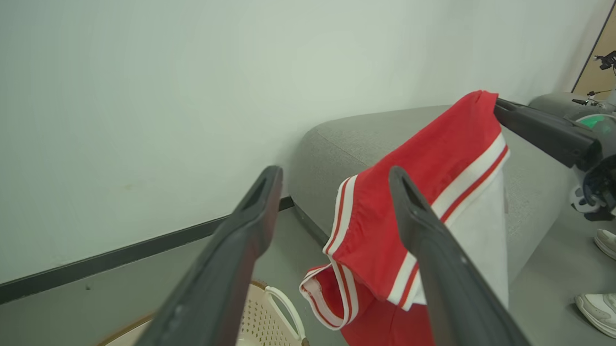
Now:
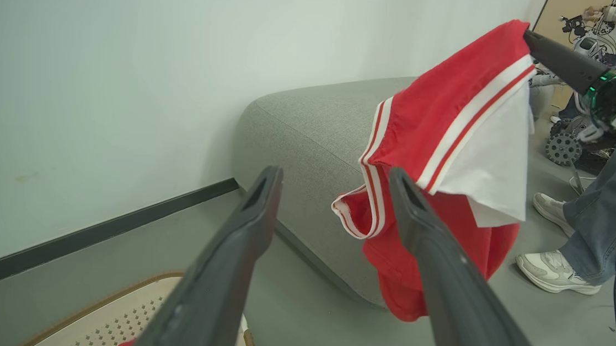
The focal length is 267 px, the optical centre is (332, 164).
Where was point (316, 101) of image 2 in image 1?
[370, 129]
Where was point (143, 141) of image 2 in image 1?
[219, 160]
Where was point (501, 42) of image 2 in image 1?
moved
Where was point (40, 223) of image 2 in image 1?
[133, 225]
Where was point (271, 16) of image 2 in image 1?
[332, 53]
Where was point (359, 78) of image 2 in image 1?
[409, 106]
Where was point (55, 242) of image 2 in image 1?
[142, 242]
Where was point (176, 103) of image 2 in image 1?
[249, 129]
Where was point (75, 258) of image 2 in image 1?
[156, 257]
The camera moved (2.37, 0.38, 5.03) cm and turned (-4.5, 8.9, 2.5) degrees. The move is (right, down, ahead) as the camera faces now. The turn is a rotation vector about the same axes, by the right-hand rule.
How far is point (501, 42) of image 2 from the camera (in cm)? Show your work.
Same point in image 1: it moved, so can't triangulate
Depth by eye ≈ 20.6 cm
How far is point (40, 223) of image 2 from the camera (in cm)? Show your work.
Same point in image 1: (133, 225)
Lens distortion: too large to triangulate
Depth by eye ≈ 48.2 cm
